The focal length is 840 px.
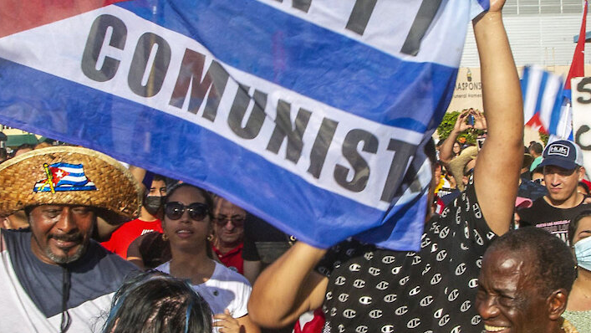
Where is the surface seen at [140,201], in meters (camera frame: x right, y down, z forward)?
(-0.66, 0.15, 3.54)

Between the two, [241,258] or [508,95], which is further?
[241,258]

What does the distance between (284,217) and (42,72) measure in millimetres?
1011

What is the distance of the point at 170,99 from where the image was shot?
3.05m

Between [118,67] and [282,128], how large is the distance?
2.08 ft

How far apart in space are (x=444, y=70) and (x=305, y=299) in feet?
3.14

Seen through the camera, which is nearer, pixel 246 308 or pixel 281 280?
pixel 281 280

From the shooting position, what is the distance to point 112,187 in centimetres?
328

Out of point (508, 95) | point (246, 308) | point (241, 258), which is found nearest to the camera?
point (508, 95)

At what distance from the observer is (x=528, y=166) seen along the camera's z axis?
29.8 feet

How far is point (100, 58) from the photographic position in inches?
120

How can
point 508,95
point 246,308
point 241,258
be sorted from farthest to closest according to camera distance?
point 241,258
point 246,308
point 508,95

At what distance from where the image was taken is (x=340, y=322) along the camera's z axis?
9.41 feet

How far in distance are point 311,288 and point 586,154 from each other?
8.70 ft

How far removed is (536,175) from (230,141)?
20.0ft

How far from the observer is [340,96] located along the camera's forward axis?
308 cm

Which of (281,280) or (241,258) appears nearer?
(281,280)

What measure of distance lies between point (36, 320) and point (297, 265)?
100cm

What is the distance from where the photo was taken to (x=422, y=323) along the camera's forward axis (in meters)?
2.80

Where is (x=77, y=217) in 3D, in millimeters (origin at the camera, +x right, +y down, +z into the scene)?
(-833, 196, 3182)

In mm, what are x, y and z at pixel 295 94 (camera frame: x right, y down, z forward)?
(0, -264, 3080)

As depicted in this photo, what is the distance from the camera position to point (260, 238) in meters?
4.40

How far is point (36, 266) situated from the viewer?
316 cm
